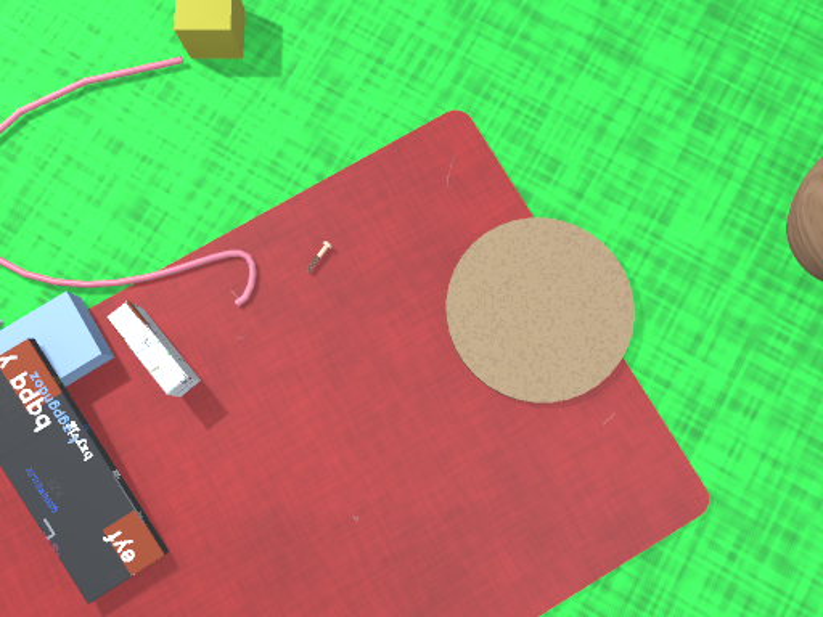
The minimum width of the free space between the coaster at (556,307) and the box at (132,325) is 139 millimetres.
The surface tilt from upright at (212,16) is 90 degrees.
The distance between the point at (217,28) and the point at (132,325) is 170 millimetres.
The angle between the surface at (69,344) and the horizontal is 0 degrees.
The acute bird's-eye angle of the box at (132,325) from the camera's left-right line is 49 degrees.
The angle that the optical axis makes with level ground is 80 degrees.
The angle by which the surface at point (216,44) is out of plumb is 0 degrees.
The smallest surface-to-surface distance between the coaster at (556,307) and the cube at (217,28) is 178 millimetres.
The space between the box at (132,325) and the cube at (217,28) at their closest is 153 millimetres.
